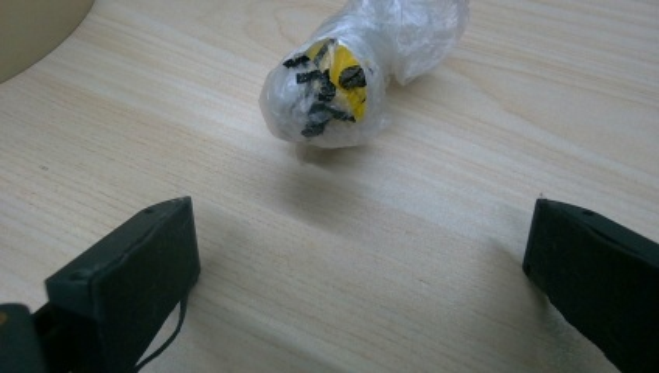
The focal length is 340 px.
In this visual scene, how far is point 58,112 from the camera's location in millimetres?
123

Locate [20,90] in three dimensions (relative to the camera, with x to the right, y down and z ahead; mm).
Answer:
(-118, -37, 129)

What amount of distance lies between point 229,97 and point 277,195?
0.046m

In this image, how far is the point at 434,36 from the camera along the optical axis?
0.105 metres

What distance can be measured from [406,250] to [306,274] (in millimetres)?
30

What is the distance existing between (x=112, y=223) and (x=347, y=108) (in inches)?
3.16

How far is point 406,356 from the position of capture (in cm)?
8.6

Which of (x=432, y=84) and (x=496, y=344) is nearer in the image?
(x=496, y=344)

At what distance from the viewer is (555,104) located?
123 millimetres

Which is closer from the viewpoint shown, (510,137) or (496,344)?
(496,344)

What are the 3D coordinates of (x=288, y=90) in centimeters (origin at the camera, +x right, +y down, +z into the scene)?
(-1.0, -2.3, 8.3)

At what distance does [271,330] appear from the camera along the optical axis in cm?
8.9

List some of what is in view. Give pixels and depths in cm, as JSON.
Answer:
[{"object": "packet", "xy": [350, 73], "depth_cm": 8.2}]

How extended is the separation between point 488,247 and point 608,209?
0.042 m

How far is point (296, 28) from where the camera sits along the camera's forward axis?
143mm

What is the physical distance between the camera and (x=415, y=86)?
127 millimetres

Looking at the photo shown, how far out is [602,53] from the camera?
13.5cm

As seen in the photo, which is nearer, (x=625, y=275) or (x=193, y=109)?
(x=625, y=275)
